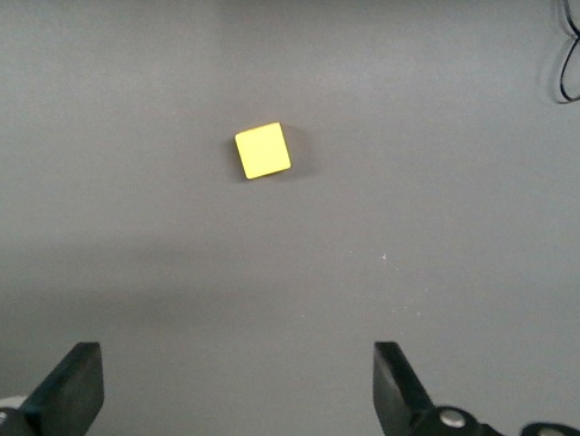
Depth of the block at (262, 150) from the viewer? Tell me briefly.
Maybe 500 mm.
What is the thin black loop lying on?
The grey surface
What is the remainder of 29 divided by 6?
5
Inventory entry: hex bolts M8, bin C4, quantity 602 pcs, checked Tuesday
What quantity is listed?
602 pcs
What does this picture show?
A yellow block lies on a plain grey surface, with two black gripper fingers at the bottom edge.
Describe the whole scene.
A small yellow block sits on a mostly bare grey surface with a few tiny pale specks. Two dark gripper fingers reach in from the bottom left and bottom right. A thin black loop, like a cord, is partly visible at the top right.
